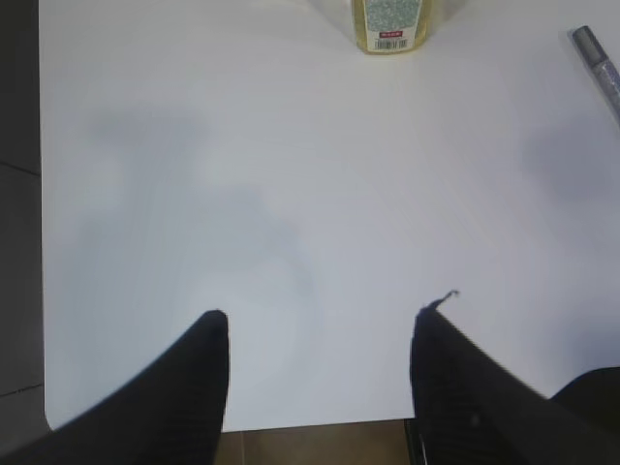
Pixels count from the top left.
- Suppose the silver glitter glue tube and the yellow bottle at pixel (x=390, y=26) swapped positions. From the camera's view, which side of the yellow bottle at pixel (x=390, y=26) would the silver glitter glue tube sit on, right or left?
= left
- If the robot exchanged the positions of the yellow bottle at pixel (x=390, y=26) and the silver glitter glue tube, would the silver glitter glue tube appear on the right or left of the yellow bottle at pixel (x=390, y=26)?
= left
